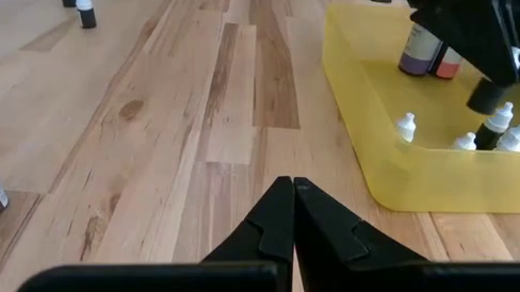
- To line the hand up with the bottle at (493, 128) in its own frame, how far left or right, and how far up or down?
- It's 0.181 metres right and 0.039 metres down.
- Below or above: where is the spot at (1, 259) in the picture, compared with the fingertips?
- The spot at (1, 259) appears below the fingertips in the picture.
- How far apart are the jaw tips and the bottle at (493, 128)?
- That's about 0.246 metres.
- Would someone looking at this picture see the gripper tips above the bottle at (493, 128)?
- No.
